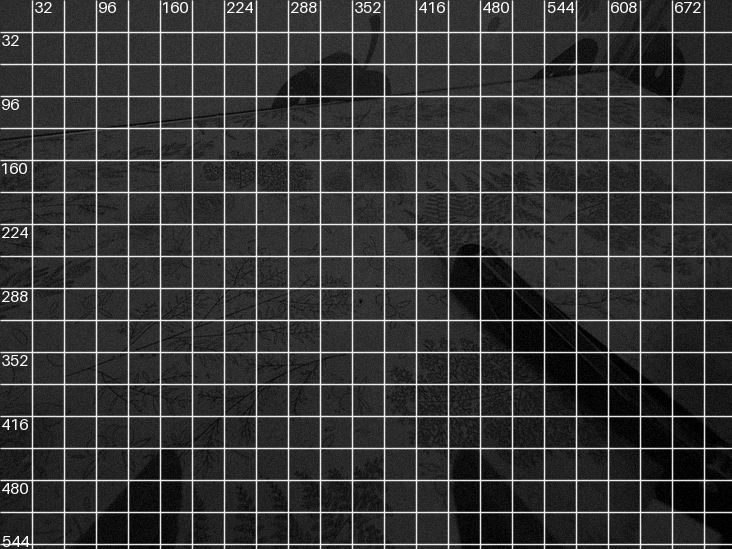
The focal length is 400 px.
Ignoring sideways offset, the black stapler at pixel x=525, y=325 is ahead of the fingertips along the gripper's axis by 11.3 centimetres.
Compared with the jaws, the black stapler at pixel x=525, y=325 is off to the right.
